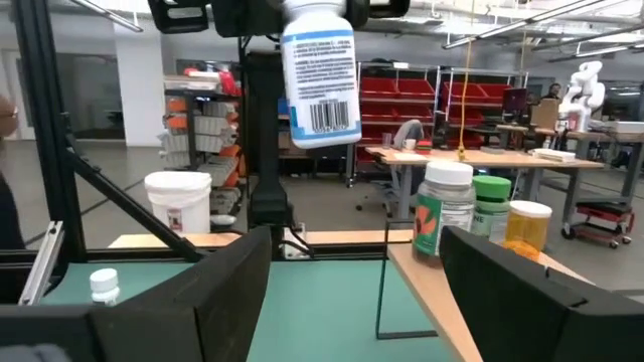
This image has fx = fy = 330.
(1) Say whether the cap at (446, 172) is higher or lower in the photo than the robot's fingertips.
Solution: Higher
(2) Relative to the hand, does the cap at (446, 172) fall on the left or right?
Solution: Right
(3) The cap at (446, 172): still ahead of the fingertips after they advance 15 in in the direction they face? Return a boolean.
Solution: False
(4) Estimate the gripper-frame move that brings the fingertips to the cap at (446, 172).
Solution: Right: 4.7 in, down: 2.2 in and forward: 9.2 in
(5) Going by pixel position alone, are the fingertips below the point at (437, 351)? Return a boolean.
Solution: False
